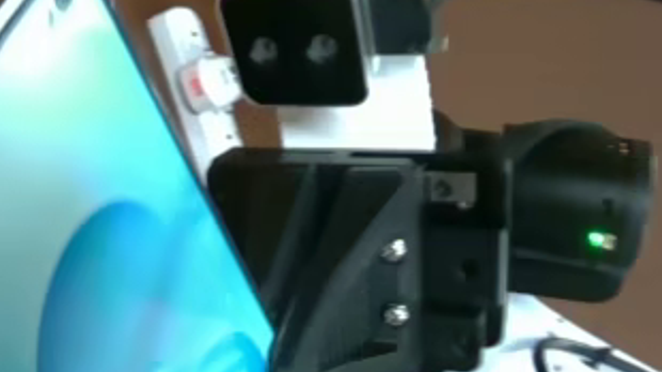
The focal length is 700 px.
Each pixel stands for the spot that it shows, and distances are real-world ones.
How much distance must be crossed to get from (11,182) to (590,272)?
25.6 cm

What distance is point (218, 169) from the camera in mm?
230

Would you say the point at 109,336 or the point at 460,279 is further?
the point at 460,279

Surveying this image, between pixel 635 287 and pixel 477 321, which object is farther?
pixel 635 287

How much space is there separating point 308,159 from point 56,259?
0.453 ft

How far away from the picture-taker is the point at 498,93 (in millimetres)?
955

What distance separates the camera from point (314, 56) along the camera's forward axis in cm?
20.6

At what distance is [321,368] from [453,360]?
0.064 meters

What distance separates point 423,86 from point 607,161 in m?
0.097

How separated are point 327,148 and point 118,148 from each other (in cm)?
13.9

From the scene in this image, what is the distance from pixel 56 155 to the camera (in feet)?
0.288

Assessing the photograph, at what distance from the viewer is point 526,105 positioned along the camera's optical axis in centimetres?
94.8

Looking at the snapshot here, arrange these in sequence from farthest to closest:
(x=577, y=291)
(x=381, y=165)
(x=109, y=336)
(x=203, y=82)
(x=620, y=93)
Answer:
(x=620, y=93) → (x=203, y=82) → (x=577, y=291) → (x=381, y=165) → (x=109, y=336)

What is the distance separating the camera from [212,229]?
12.9 centimetres

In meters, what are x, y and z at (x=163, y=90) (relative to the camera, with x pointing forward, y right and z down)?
(0.657, -0.162, -0.091)

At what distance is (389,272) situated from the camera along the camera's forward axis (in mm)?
204

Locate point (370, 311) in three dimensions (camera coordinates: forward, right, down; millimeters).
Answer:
(205, 11, 37)

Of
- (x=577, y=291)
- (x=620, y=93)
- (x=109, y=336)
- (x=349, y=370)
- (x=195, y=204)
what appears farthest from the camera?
(x=620, y=93)

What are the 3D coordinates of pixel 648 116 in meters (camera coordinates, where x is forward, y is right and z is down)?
(0.902, 0.390, -0.086)

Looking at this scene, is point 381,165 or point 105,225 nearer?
point 105,225

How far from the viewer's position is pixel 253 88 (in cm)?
22.0

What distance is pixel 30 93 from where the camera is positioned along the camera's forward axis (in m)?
0.084

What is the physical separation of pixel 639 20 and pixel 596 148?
679mm
